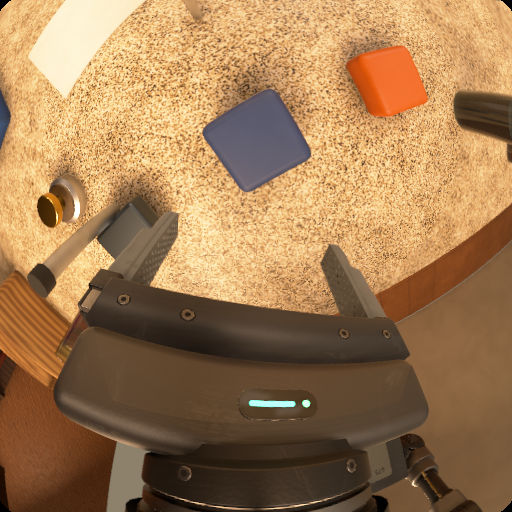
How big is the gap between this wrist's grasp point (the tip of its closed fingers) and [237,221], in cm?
22.1

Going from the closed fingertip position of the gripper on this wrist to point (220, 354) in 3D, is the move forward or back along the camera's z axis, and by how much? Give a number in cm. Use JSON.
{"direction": "back", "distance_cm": 10.1}

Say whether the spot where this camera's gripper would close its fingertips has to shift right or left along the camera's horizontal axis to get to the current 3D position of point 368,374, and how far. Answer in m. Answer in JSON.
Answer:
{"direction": "right", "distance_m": 0.035}

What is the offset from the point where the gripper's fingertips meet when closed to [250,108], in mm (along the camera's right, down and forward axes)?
(-5, -145, 38)

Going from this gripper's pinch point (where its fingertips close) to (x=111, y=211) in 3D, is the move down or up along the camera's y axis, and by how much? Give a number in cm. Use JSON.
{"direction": "up", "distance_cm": 6.0}

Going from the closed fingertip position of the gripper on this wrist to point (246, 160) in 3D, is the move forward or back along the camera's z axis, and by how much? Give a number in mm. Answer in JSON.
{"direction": "forward", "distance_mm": 72}

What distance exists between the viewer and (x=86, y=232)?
228 mm

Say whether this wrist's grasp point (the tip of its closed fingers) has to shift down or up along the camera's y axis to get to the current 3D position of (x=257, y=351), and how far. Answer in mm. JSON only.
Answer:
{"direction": "down", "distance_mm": 37}

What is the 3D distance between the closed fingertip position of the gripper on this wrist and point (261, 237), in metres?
0.234

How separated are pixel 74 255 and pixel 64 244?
0.020 meters

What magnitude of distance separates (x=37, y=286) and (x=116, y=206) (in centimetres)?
19.5

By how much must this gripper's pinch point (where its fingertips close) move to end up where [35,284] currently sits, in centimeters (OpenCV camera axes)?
(-24.2, 4.3, -0.8)

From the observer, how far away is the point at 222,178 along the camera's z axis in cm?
32.1

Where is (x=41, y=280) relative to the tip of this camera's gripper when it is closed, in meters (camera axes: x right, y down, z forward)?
(-0.226, 0.038, -0.009)

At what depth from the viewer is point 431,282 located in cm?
181.4

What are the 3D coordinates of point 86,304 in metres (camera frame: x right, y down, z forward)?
(-0.061, 0.017, 0.059)

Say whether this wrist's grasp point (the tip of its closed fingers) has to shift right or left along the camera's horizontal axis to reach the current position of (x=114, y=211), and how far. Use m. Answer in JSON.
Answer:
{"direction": "left", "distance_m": 0.232}

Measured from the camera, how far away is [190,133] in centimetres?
27.7

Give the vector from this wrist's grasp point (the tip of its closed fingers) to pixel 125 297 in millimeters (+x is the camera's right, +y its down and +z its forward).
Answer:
(-38, 24, -97)
